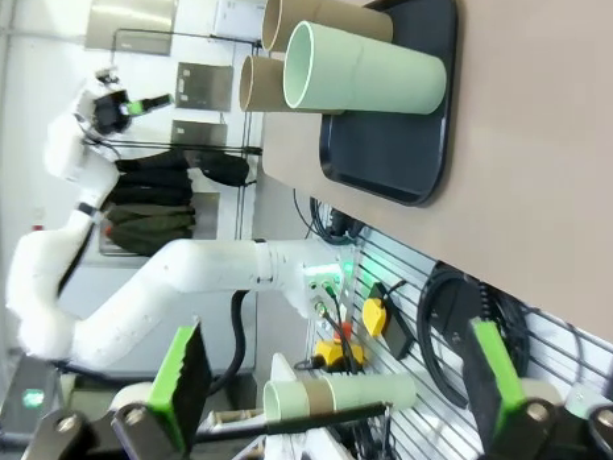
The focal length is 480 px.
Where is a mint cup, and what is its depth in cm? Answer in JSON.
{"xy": [343, 70], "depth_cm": 43.8}
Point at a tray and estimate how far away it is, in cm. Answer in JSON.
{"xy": [381, 154], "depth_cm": 62.4}
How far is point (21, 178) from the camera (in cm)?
373.8
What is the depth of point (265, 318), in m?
4.328
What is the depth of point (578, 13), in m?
0.326
